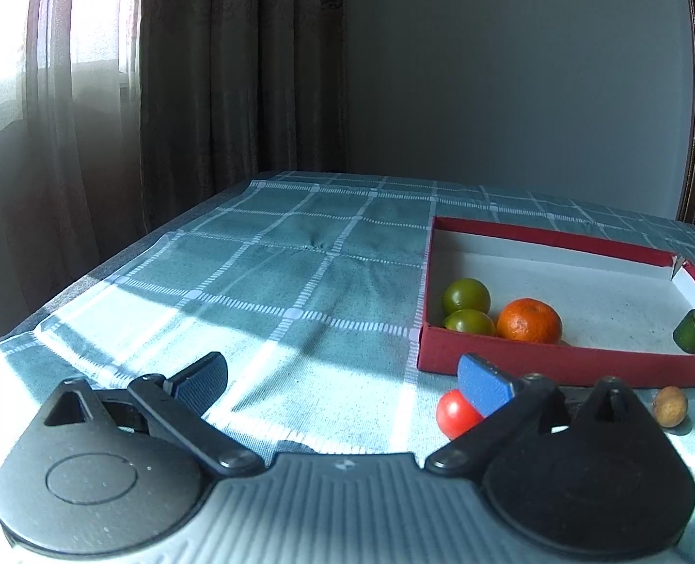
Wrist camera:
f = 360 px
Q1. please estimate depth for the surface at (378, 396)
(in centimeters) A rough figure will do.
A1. Its depth is about 20 cm.

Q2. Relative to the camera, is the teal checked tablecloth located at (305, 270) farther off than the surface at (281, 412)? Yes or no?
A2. yes

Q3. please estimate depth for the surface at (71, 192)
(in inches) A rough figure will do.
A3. 21 in or so.

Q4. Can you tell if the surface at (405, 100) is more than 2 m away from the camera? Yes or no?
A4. no

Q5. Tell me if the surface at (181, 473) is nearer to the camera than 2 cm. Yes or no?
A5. no

